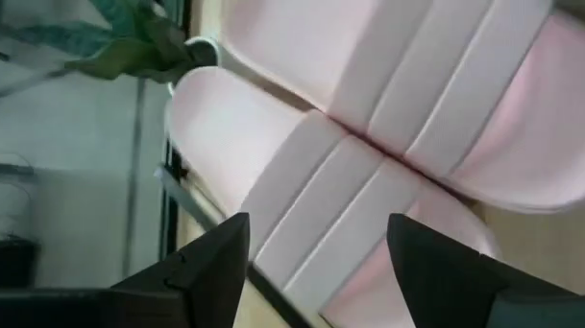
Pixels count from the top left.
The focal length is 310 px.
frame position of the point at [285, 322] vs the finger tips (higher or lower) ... Lower.
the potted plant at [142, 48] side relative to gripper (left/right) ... Left.
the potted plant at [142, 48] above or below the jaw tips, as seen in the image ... Above.
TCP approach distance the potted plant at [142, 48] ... 22.7 cm.
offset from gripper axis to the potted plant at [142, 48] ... Left: 16.1 cm, up: 6.9 cm.
